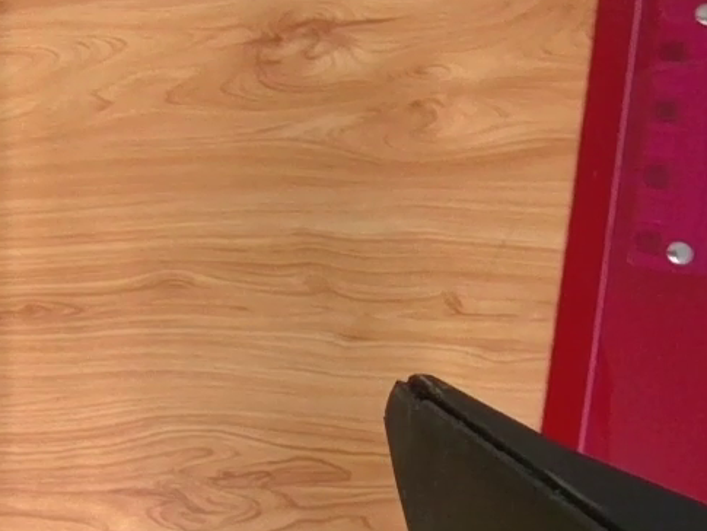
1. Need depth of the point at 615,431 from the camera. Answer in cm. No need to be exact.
around 36 cm
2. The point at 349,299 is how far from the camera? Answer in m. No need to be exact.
around 0.38 m
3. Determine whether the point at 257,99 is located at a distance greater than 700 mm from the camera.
no
